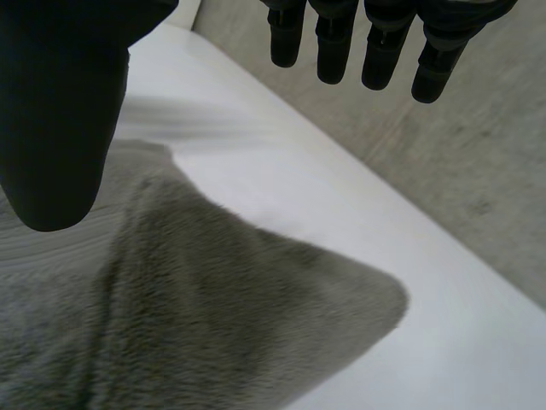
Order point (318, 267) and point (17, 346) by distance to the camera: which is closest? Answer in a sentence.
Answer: Between point (318, 267) and point (17, 346), the one that comes first in depth is point (17, 346).
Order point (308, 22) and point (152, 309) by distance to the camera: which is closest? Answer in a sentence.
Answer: Between point (308, 22) and point (152, 309), the one that comes first in depth is point (152, 309).
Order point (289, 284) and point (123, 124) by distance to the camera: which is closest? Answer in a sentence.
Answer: Between point (289, 284) and point (123, 124), the one that comes first in depth is point (289, 284).
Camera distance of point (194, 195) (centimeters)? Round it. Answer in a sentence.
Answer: Along the camera's viewing axis, point (194, 195) is 33 cm out.
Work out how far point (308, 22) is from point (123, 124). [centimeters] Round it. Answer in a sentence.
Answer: Going straight from point (308, 22) to point (123, 124) covers 48 cm.
